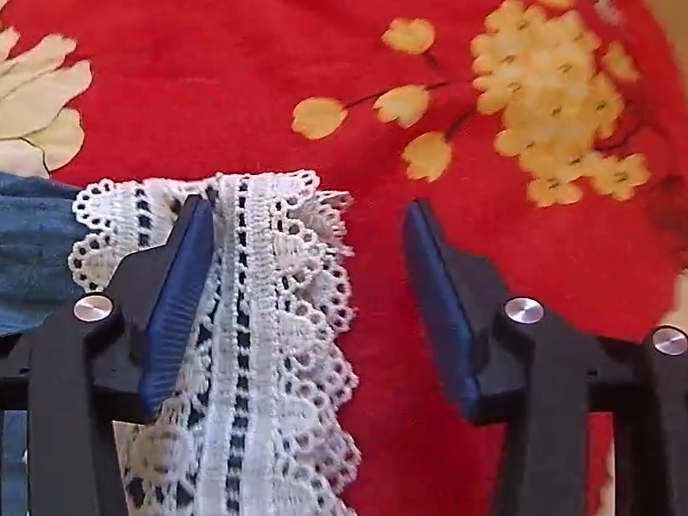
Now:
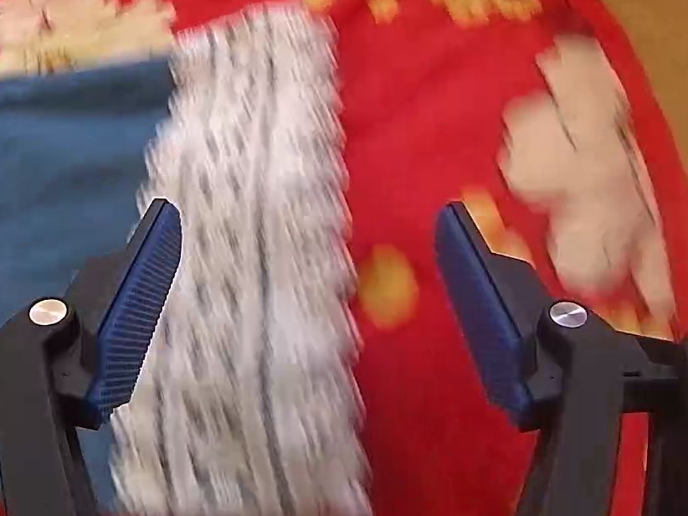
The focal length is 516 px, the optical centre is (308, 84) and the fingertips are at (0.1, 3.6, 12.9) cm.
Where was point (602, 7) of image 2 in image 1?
out of view
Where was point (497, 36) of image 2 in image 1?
[588, 226]
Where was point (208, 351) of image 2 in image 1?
out of view
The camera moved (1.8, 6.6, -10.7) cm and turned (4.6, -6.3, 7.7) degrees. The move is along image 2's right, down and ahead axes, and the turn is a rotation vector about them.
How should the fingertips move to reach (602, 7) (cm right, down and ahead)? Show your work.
Same point in image 1: out of view, so can't triangulate
Depth ≈ 22.8 cm
Right of the camera ≈ 14.9 cm
Down from the camera ≈ -3.9 cm
From the fingertips = (right, down, depth) − fingertips = (14.9, -3.9, 22.8) − (0.1, 3.6, 12.9) = (14.8, -7.5, 9.9) cm
Would closing now pinch that exact spot? no
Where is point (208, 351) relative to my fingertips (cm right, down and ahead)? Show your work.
Same point in image 1: out of view, so can't triangulate
Depth ≈ 12.8 cm
Right of the camera ≈ -2.8 cm
Down from the camera ≈ 7.4 cm
From the fingertips = (right, down, depth) − fingertips = (-2.8, 7.4, 12.8) − (0.1, 3.6, 12.9) = (-2.9, 3.8, -0.1) cm
Would closing now pinch that exact spot? no
